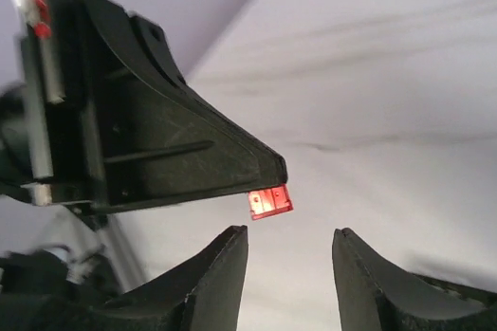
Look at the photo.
Q1. How far are the tips of the gripper jaws from the small red fuse at (267,202)? Roughly is fine.
A1. The gap between the jaw tips and the small red fuse at (267,202) is about 2 cm.

